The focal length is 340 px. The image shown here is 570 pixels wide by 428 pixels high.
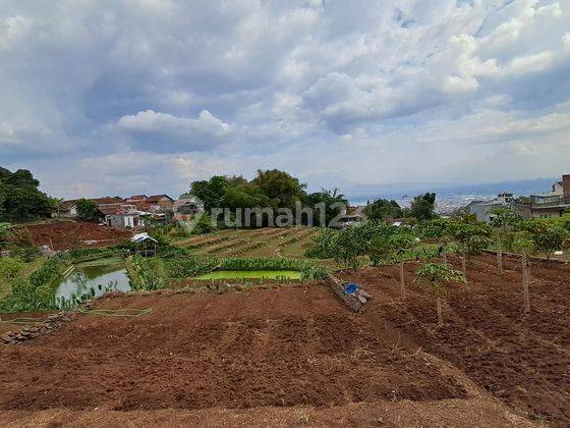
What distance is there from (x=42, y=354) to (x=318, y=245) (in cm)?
2004

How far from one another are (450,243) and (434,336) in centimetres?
1803

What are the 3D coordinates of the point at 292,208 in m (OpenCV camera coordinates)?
(1.12, -0.84, 53.01)

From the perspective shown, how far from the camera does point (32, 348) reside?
8.60 m

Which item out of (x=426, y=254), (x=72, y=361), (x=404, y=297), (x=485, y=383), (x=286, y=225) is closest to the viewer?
(x=485, y=383)

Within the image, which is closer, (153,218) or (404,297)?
(404,297)

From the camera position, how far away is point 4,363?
758cm

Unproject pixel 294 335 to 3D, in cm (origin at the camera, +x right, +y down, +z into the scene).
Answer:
(24, 314, 886)

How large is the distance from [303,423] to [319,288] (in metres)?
8.39

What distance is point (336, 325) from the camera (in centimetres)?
934

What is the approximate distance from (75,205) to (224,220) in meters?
29.6

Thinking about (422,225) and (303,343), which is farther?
(422,225)

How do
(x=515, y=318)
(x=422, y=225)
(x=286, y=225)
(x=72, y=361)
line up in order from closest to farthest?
(x=72, y=361) → (x=515, y=318) → (x=422, y=225) → (x=286, y=225)

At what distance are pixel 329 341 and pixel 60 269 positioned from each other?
20423mm

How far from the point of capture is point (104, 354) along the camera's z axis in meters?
8.04

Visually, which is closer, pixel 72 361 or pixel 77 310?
pixel 72 361

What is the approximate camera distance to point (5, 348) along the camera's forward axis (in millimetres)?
8561

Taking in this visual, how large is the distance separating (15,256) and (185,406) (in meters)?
25.5

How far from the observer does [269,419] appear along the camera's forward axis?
541 cm

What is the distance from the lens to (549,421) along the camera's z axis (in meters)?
5.26

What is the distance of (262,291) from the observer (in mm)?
13471

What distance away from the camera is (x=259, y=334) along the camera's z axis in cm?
902

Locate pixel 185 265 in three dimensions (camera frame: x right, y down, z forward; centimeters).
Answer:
(-589, 305, 2006)
